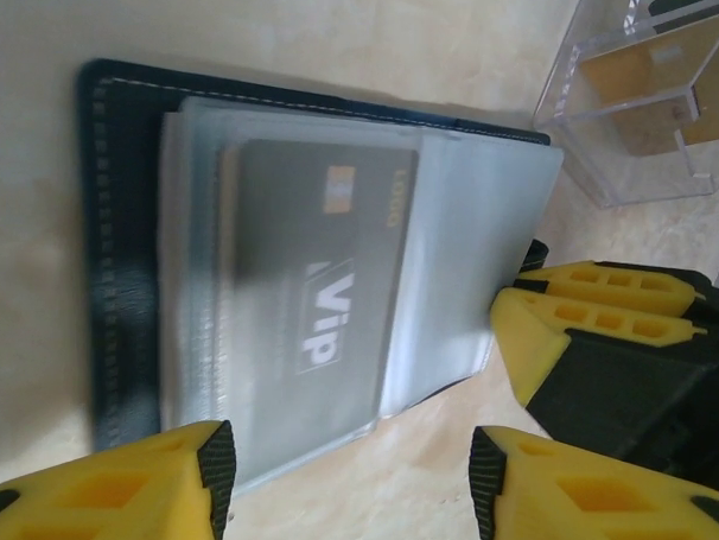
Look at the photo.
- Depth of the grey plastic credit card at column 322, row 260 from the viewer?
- The grey plastic credit card at column 322, row 260 sits about 113 millimetres away.
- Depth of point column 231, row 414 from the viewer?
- Point column 231, row 414 sits about 109 millimetres away.
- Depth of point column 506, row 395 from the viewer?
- Point column 506, row 395 sits about 247 millimetres away.
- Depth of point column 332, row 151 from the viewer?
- Point column 332, row 151 sits about 105 millimetres away.
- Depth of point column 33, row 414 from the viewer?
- Point column 33, row 414 sits about 89 millimetres away.
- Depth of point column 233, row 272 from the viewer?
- Point column 233, row 272 sits about 98 millimetres away.
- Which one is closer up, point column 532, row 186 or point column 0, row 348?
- It looks like point column 0, row 348 is nearer.
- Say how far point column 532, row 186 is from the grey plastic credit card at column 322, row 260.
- Somewhere around 93 millimetres.
